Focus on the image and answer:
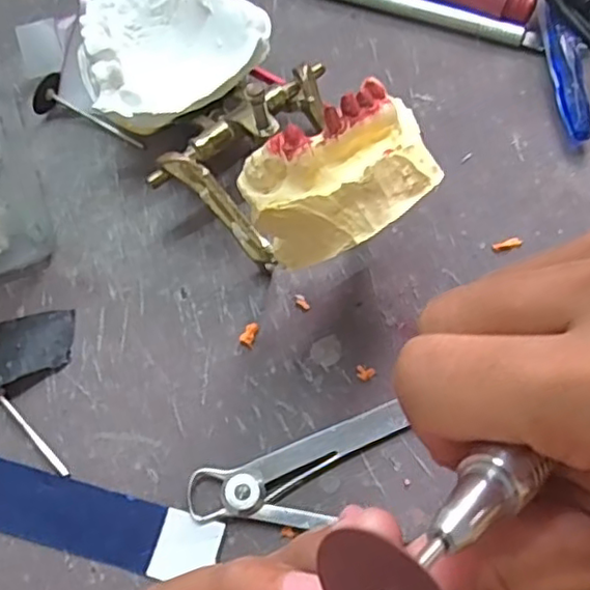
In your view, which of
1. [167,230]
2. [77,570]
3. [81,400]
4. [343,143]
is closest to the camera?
[343,143]

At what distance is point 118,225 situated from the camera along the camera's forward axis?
255 mm

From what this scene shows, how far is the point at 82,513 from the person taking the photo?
212 millimetres

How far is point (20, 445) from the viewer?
22.1 cm

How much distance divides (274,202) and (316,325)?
0.223 feet

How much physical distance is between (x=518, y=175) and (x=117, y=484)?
0.604 feet

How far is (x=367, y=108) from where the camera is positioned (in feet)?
0.574

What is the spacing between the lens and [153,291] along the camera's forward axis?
0.795ft

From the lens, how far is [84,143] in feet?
0.888

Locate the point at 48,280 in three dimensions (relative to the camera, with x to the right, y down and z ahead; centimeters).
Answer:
(-9.1, -0.5, 24.7)

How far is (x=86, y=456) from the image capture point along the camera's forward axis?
22.0 centimetres

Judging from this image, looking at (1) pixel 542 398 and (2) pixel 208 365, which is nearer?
(1) pixel 542 398

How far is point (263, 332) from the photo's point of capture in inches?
9.23

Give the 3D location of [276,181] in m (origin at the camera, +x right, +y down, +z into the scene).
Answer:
(-0.005, -0.031, 0.181)

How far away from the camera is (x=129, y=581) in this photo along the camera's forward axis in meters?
0.203

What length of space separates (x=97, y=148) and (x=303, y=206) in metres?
0.129

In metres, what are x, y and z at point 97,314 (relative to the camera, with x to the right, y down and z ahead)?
(-0.071, 0.007, 0.240)

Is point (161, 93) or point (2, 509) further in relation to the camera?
point (161, 93)

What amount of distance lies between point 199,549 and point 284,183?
0.374 ft

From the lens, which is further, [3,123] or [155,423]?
[3,123]

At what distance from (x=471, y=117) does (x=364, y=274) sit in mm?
83

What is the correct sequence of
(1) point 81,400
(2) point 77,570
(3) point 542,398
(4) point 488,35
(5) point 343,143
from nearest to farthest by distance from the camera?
(3) point 542,398 → (5) point 343,143 → (2) point 77,570 → (1) point 81,400 → (4) point 488,35

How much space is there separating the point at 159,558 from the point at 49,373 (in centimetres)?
7.4
